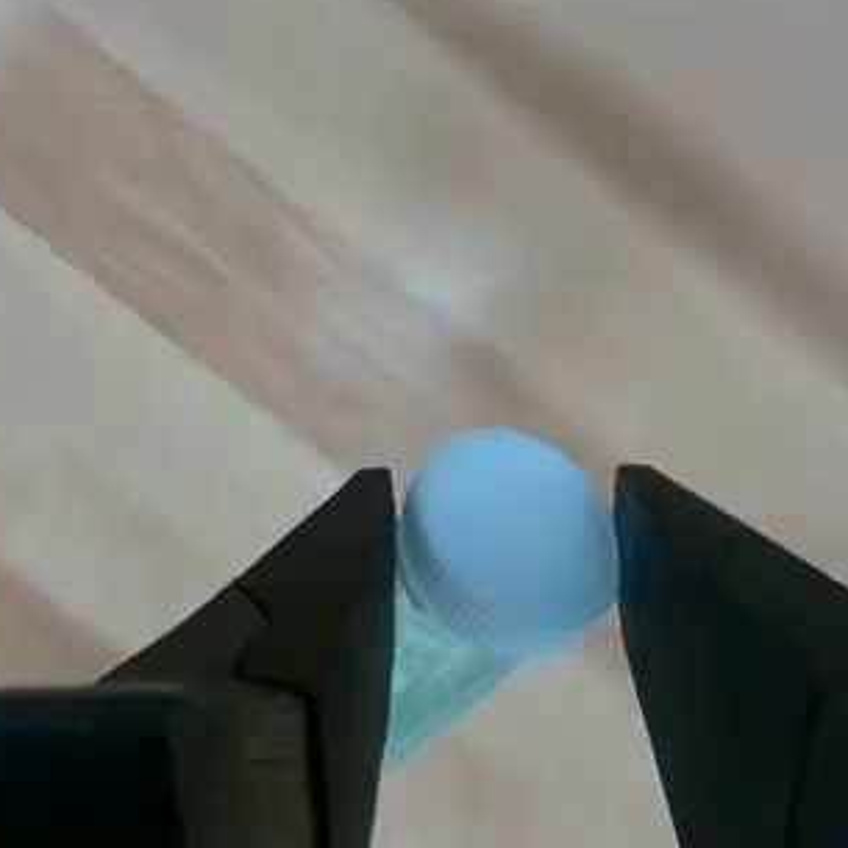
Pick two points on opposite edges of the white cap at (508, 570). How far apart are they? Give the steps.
Physical size ~ 2.5 cm
Edges: (508, 429), (508, 654)
Apparent size = 654 - 429 = 225 px
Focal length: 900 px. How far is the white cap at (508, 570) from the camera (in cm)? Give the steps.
Depth = focal length * physical size / apparent size = 900 * 2.5 / 225 = 10.0 cm
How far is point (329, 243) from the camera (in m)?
0.188
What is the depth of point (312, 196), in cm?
18.4
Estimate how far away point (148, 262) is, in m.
0.198
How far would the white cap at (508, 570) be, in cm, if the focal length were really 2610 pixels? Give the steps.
Depth = focal length * physical size / apparent size = 2610 * 2.5 / 225 = 29.0 cm
